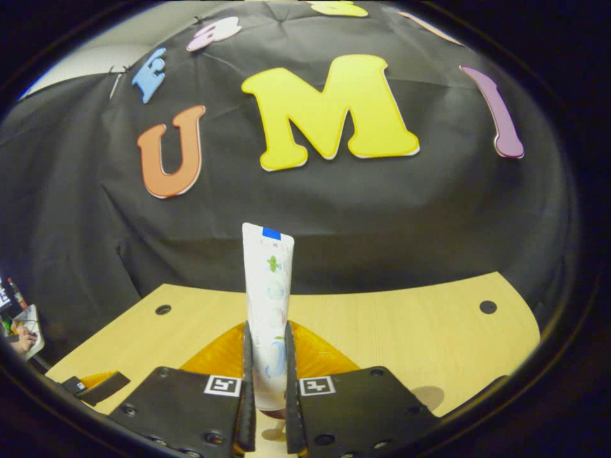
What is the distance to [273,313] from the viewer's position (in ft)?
0.383

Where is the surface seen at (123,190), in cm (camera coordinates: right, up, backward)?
(-44.9, 11.7, -34.7)

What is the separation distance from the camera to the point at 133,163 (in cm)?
32.2

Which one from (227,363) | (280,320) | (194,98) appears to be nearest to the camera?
(227,363)

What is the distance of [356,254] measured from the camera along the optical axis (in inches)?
13.55

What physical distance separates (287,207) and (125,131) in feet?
1.594

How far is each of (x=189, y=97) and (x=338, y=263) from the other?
18.41 inches

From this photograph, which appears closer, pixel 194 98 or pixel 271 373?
pixel 271 373

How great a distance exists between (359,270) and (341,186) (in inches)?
6.71

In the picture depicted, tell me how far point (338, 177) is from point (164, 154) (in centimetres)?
34.4

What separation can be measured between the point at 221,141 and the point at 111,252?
565 mm

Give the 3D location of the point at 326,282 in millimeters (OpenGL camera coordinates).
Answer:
(40, -109, -359)

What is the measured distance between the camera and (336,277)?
358mm

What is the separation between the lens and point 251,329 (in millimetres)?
114

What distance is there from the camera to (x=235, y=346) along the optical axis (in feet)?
0.322

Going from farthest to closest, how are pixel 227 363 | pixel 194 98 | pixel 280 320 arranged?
pixel 194 98
pixel 280 320
pixel 227 363

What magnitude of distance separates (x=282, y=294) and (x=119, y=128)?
604 millimetres

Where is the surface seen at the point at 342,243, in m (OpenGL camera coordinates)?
(0.063, -0.028, -0.336)

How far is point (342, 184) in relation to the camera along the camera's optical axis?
30.9 centimetres

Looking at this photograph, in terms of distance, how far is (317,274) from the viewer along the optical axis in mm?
353

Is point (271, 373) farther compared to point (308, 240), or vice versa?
point (308, 240)

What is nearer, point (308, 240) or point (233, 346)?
point (233, 346)

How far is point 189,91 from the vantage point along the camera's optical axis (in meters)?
0.267
